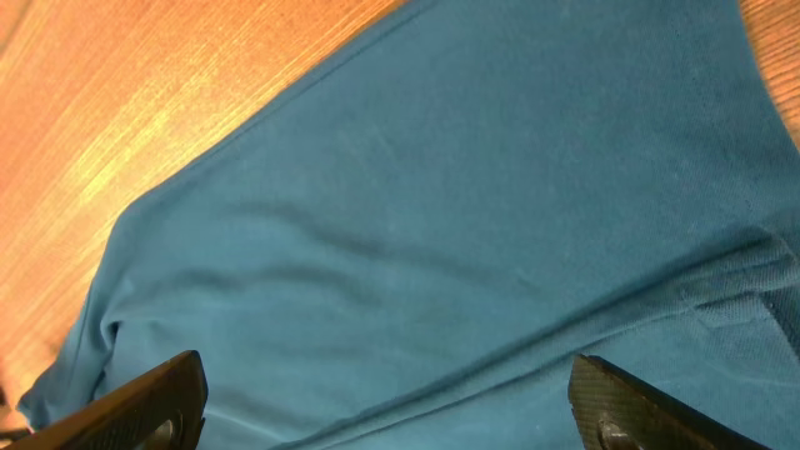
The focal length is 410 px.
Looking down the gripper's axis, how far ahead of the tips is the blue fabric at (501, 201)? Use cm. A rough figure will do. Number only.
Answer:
14
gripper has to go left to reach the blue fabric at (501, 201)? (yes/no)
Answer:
no
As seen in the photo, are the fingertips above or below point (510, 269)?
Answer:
below
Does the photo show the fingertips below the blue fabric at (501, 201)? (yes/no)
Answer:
yes
